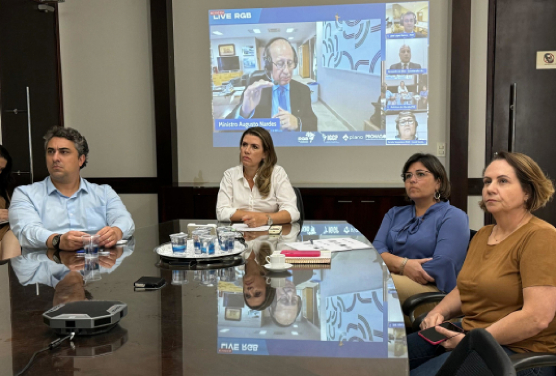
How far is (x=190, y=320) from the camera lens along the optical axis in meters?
1.37

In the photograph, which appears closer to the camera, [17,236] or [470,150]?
[17,236]

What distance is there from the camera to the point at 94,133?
521 cm

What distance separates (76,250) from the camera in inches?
93.8

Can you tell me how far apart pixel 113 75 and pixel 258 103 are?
149 cm

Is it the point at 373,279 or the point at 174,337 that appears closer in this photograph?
the point at 174,337

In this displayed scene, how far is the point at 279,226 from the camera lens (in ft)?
9.95

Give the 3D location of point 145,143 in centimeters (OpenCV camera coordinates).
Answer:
(-132, -45, 514)

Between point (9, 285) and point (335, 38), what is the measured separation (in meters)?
3.79

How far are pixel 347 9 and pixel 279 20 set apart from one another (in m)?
0.64

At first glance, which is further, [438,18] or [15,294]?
[438,18]

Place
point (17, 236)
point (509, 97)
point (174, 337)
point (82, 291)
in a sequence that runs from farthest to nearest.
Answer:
1. point (509, 97)
2. point (17, 236)
3. point (82, 291)
4. point (174, 337)

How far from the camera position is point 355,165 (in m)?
4.94

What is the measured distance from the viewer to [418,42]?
473cm

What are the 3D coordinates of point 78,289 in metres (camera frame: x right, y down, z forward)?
(-0.65, 0.33, 1.68)

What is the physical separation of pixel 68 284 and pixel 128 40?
3839mm

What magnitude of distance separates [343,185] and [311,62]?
1214 mm

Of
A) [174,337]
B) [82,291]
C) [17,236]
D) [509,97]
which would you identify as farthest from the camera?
[509,97]

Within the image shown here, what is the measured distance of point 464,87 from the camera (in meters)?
4.60

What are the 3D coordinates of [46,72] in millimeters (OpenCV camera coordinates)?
(-2269, -1136, 5039)

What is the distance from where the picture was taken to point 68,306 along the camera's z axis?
1352mm

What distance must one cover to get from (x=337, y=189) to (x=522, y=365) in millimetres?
3152

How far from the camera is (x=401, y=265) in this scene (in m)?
2.66
